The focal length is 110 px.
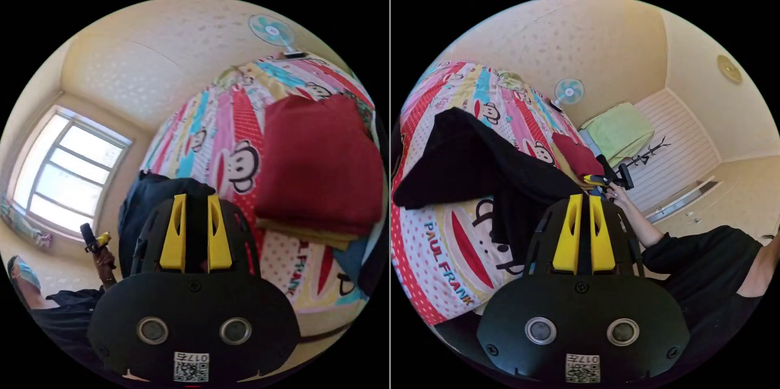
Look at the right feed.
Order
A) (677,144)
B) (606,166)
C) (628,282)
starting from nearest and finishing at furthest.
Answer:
(628,282)
(606,166)
(677,144)

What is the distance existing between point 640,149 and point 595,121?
1115 mm

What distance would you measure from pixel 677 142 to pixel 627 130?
1.122m

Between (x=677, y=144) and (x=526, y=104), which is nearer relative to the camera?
(x=526, y=104)

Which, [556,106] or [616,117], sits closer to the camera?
[556,106]

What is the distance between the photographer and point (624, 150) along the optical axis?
2100 millimetres

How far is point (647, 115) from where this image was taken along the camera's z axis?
191.1 centimetres

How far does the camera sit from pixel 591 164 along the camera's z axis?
71.7 cm

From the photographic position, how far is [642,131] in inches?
74.78

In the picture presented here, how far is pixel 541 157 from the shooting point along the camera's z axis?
1.876 ft

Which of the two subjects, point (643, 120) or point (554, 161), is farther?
point (643, 120)

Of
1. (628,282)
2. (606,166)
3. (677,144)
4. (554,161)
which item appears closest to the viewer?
(628,282)

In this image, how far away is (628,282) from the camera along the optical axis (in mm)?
49

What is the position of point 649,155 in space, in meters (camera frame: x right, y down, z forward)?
(1.304, -0.912, 2.116)

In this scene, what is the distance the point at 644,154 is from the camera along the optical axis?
211.1 centimetres

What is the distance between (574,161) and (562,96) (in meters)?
1.266

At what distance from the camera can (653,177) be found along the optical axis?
2.204m

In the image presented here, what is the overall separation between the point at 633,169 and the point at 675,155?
0.997m

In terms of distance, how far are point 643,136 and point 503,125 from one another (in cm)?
230.0

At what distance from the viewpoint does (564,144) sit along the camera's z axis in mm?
698

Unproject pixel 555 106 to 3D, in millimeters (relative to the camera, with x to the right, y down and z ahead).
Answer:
(-445, -1246, 1204)

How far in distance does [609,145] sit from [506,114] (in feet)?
6.518

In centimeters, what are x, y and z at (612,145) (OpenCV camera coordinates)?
(48.0, -104.6, 211.6)
